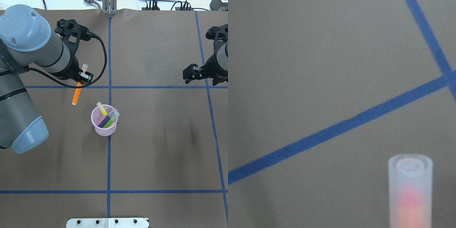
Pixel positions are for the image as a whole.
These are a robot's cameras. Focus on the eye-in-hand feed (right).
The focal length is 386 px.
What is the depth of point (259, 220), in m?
0.321
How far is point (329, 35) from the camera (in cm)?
35.5
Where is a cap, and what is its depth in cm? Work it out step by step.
Location: (409, 202)
Edges: (389, 211), (431, 211)
Apparent span = 431 − 389 = 42 px
Physical span ≈ 1.7 cm
Distance = focal length × physical span ÷ apparent span = 386 × 1.7 ÷ 42 = 15.6 cm
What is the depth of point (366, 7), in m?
0.362
